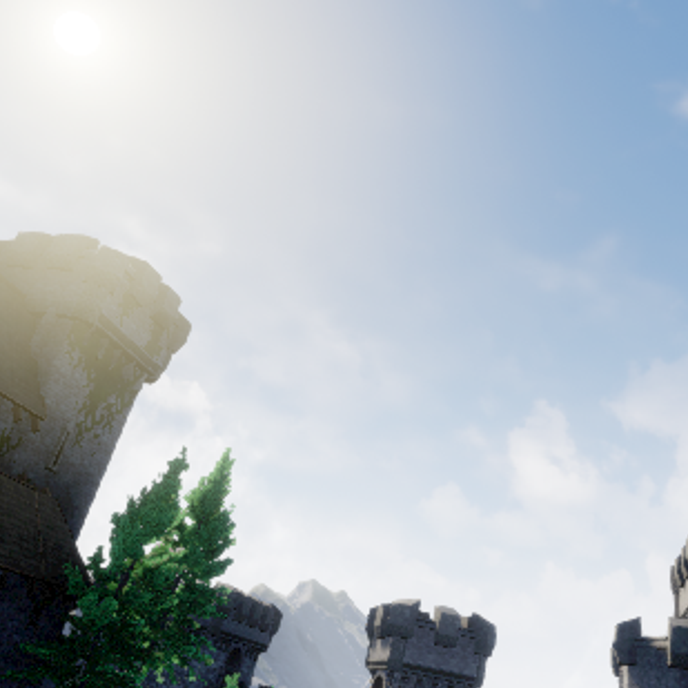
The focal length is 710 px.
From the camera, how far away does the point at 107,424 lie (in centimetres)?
3709

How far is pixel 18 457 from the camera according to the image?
32128 mm

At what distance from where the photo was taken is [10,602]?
2830 centimetres

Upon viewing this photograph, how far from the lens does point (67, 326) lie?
3455 cm

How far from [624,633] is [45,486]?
94.0 ft

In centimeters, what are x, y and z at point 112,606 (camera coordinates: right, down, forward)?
(-773, 906, 2710)

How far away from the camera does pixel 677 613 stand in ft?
155

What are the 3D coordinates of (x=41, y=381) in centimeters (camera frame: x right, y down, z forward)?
(-1266, 147, 3336)

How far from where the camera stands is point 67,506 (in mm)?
35102

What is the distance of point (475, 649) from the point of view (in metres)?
44.0

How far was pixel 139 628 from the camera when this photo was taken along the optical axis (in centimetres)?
2722

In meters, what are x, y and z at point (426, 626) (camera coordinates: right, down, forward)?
(5.39, 16.92, 43.85)

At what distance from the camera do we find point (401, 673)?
42943 mm

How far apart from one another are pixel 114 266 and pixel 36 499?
10800 mm
